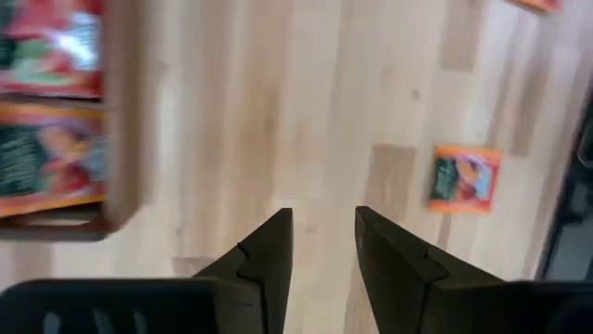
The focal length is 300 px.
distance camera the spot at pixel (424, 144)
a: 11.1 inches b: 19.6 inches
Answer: a: 11.1 inches
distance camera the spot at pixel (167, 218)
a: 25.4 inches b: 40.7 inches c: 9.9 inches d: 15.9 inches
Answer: c: 9.9 inches
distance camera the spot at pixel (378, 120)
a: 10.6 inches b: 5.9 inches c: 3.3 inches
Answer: a: 10.6 inches
